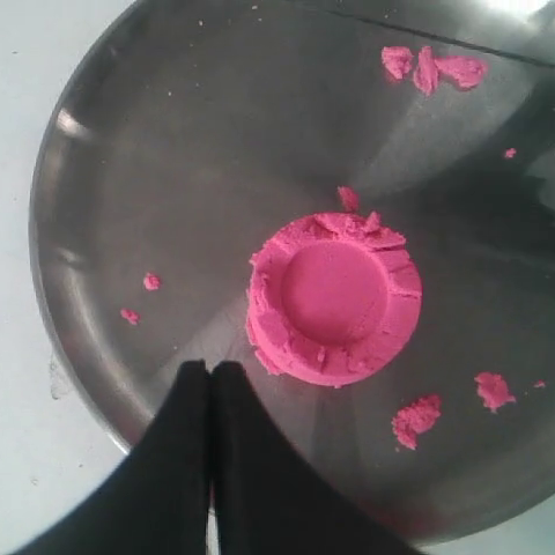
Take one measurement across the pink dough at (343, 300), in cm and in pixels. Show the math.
Actual size ≈ 6.1 cm
Opposite edges: (249, 300), (421, 300)
Size in pixels = 421 - 249 = 172 px
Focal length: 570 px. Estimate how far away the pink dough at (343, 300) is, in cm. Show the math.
Depth = focal length × actual size / size in pixels = 570 × 6.1 / 172 = 20.2 cm
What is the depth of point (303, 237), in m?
0.21
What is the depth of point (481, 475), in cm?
21.1
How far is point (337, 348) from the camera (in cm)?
20.3
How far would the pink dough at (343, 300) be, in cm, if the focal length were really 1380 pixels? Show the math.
Depth = focal length × actual size / size in pixels = 1380 × 6.1 / 172 = 48.9 cm
